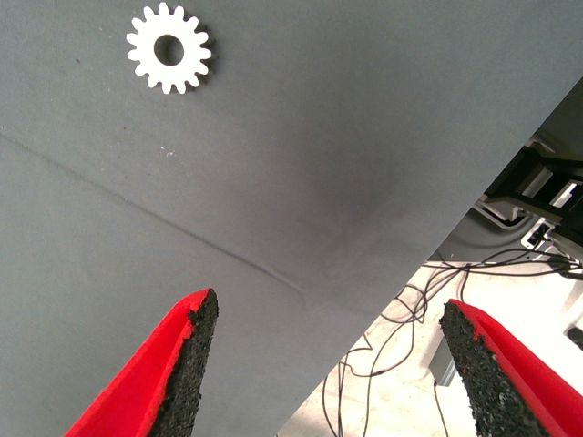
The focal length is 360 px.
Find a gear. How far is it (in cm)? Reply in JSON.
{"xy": [162, 25], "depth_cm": 17.3}
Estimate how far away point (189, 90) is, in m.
0.208
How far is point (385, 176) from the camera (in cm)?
23.6
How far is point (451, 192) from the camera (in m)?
0.243
